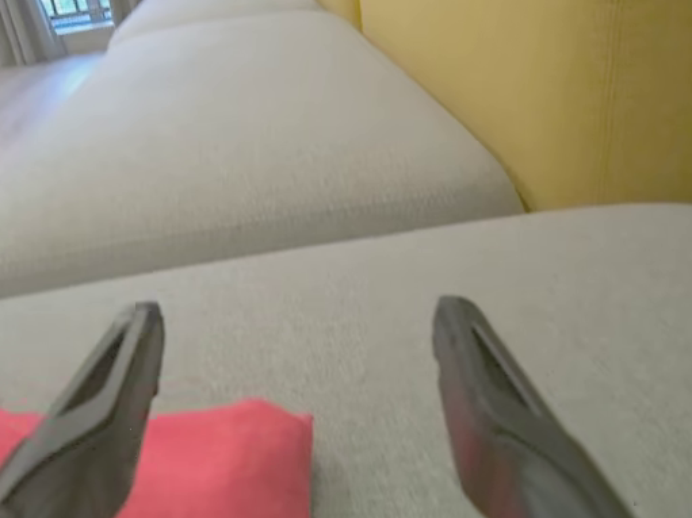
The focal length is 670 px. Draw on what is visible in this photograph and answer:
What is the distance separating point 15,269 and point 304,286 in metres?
0.312

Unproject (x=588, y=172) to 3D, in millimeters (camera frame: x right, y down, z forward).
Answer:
(203, -73, 582)

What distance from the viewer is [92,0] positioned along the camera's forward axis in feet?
11.385

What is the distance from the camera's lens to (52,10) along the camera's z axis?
3460 mm

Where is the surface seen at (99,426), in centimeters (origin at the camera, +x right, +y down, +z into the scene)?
(-3.0, 2.1, 8.0)

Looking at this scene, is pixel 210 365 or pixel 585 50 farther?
pixel 585 50

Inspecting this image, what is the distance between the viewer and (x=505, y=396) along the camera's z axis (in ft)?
0.292

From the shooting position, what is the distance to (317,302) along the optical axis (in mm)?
362

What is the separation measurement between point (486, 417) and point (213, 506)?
0.434 feet

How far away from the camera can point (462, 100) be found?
2.656 feet

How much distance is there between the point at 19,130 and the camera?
2.227 m

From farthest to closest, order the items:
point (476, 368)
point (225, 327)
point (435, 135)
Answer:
point (435, 135) > point (225, 327) > point (476, 368)

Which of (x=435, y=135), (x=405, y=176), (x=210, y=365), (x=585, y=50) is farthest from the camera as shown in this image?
(x=435, y=135)

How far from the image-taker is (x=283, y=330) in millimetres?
336

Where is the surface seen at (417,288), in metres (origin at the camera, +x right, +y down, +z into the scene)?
(0.039, 0.016, 0.370)

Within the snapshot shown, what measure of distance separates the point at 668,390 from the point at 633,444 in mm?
39

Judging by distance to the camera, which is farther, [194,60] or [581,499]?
[194,60]

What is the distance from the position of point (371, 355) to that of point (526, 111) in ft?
1.337

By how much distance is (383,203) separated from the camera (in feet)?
1.925

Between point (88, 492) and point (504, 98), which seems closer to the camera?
point (88, 492)

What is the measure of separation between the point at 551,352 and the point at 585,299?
0.055 m

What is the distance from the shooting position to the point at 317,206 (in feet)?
1.908

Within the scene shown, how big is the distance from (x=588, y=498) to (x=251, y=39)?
1.182 meters
